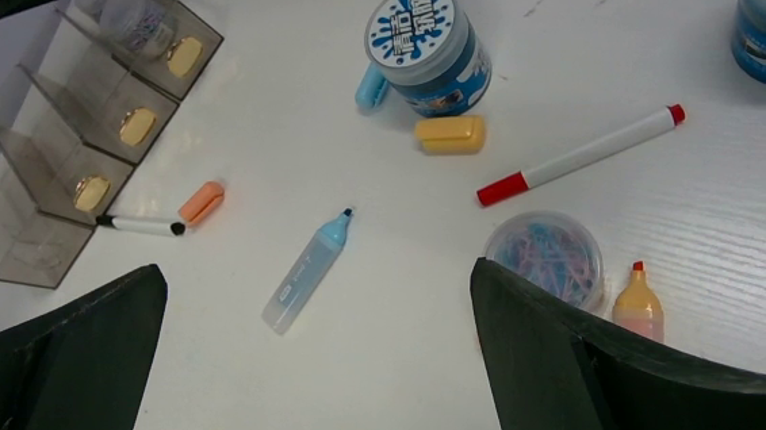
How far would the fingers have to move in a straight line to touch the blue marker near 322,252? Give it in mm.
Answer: 234 mm
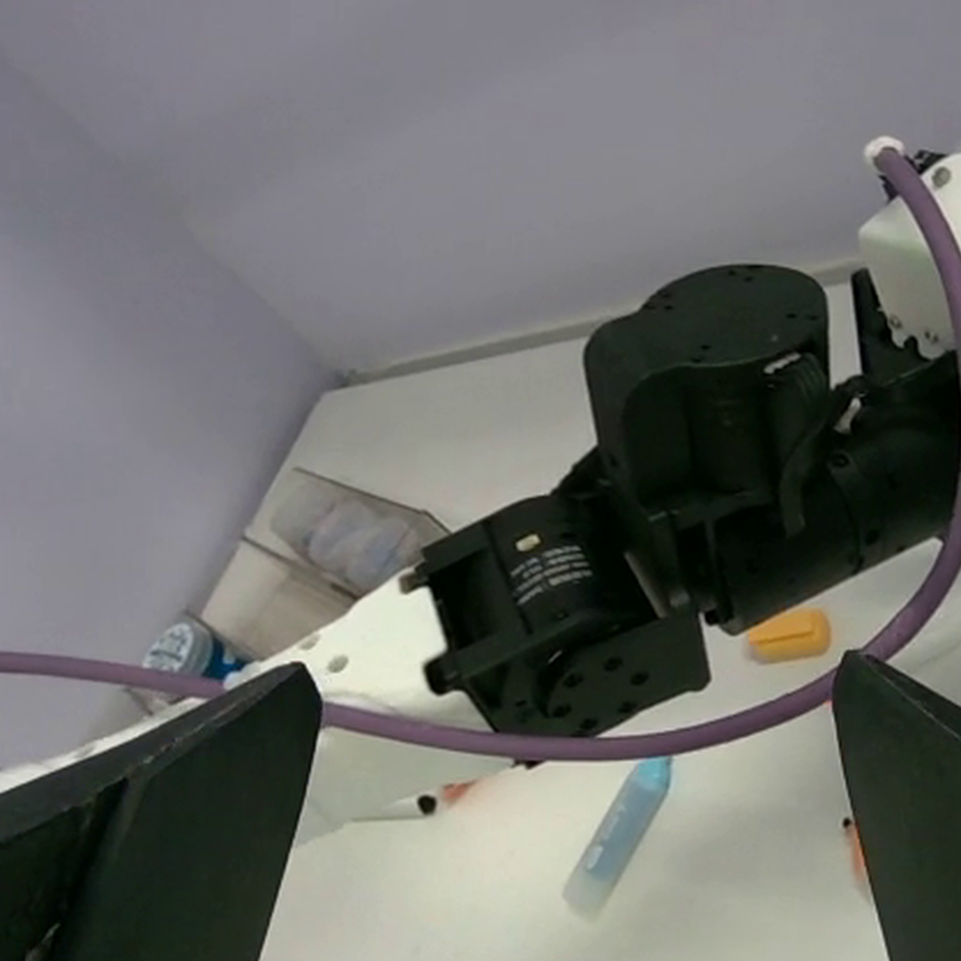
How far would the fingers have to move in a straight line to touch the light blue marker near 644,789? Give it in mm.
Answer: 365 mm
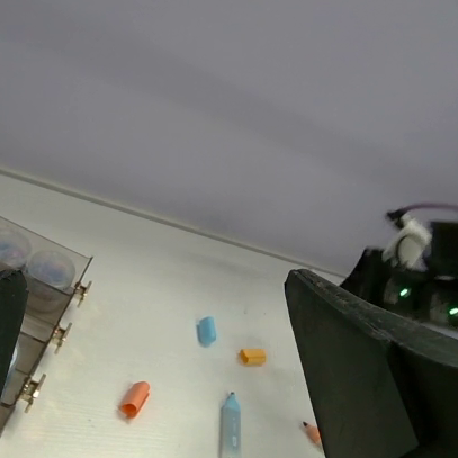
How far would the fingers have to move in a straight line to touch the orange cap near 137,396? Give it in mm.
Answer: 398 mm
